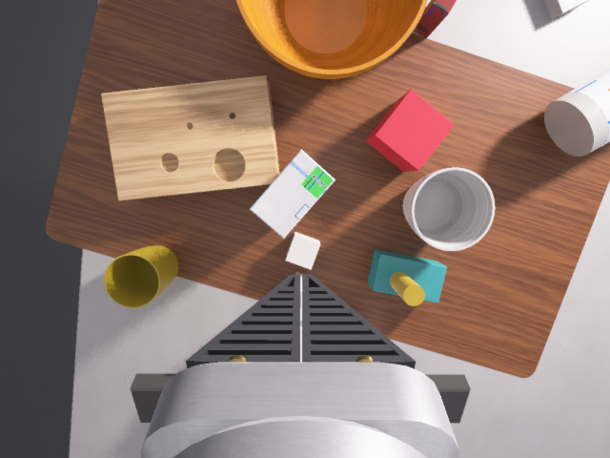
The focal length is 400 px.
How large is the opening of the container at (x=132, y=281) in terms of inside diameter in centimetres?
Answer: 5 centimetres
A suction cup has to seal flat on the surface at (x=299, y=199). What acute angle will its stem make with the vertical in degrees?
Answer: 0 deg
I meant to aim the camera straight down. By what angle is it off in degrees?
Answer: 7 deg
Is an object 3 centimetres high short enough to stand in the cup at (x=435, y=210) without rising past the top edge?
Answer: yes
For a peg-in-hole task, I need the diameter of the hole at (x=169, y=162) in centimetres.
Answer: 2 centimetres
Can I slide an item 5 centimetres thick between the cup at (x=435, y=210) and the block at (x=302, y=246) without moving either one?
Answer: yes
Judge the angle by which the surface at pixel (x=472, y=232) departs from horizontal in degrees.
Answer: 84 deg
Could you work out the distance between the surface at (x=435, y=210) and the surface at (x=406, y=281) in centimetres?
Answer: 10 centimetres
